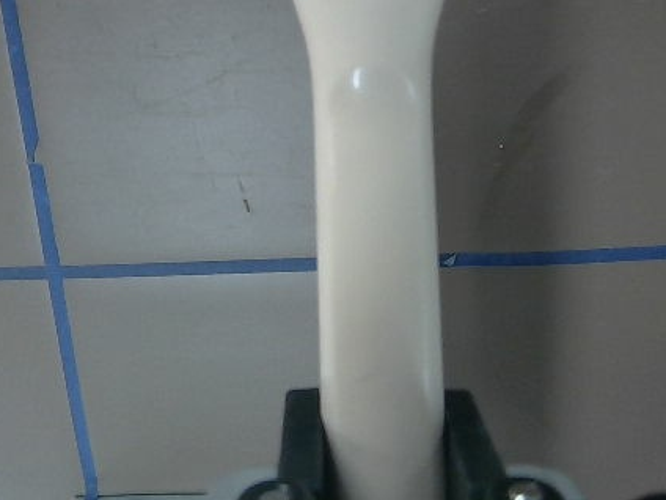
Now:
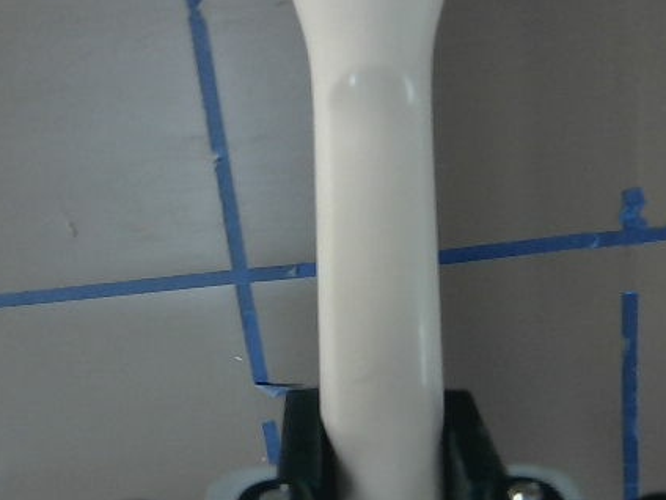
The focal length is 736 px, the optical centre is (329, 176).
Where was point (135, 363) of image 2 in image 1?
[282, 339]
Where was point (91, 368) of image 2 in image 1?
[238, 341]
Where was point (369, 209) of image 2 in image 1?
moved
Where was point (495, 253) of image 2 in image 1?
[639, 255]
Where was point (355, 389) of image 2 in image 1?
moved
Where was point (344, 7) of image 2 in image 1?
moved
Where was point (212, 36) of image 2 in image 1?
hidden
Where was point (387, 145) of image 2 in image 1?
moved
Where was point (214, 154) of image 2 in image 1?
hidden
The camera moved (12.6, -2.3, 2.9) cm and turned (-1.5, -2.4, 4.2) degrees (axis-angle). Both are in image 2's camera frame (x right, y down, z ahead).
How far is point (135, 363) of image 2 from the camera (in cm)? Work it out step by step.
Same point in image 1: (282, 339)
Lens distortion: small
Corrected for the turn = (282, 339) rotated by (1.5, 2.4, -4.2) degrees = (324, 321)
Shift in x = 324 - 135 = 189 px
Pixels from centre = 324 - 329 = -5 px
Depth = (focal length * move right - pixels from centre * move ahead) / shift = (736 * 12.6 - (-5) * 2.9) / 189 = (9273.6 - (-14.5)) / 189 = 9288.1 / 189 = 49.1 cm
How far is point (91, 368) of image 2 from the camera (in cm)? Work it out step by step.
Same point in image 1: (238, 341)
Lens distortion: small
Corrected for the turn = (238, 341) rotated by (1.5, 2.4, -4.2) degrees = (281, 325)
Shift in x = 281 - 91 = 190 px
Pixels from centre = 281 - 329 = -48 px
Depth = (focal length * move right - pixels from centre * move ahead) / shift = (736 * 12.6 - (-48) * 2.9) / 190 = (9273.6 - (-139.2)) / 190 = 9412.8 / 190 = 49.5 cm
